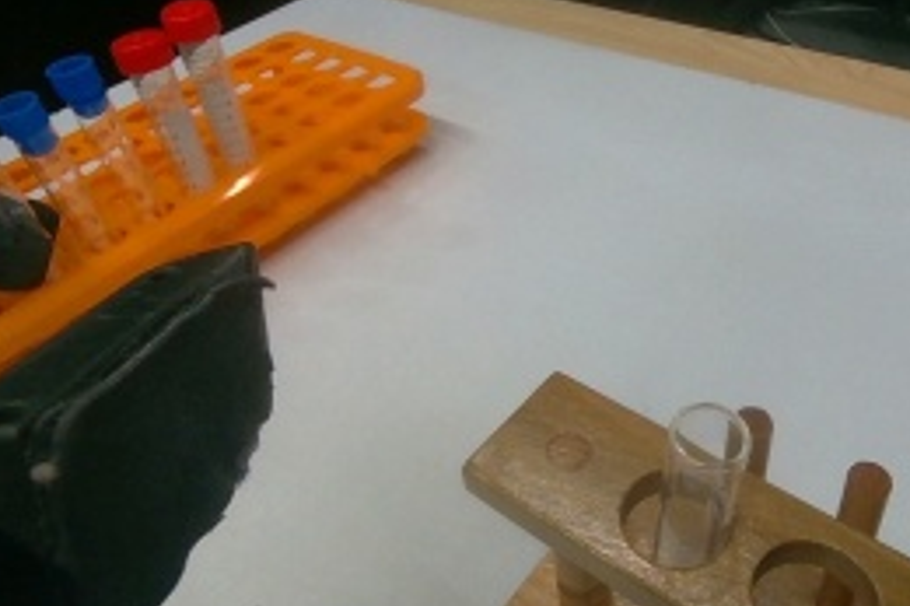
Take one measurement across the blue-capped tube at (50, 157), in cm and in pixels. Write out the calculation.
Real size ≈ 6.9 cm
Endpoints: (5, 94), (109, 239)
Apparent size = √((109 − 5)² + (239 − 94)²) = 178 px
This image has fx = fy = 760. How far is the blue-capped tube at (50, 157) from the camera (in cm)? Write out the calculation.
Distance from the camera = focal length × real size / apparent size = 760 × 6.9 / 178 = 29.5 cm
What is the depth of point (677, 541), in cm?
14.8
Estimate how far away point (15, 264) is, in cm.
28.0
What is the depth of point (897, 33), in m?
1.853
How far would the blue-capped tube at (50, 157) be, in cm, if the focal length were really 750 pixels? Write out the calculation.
Distance from the camera = focal length × real size / apparent size = 750 × 6.9 / 178 = 29.1 cm
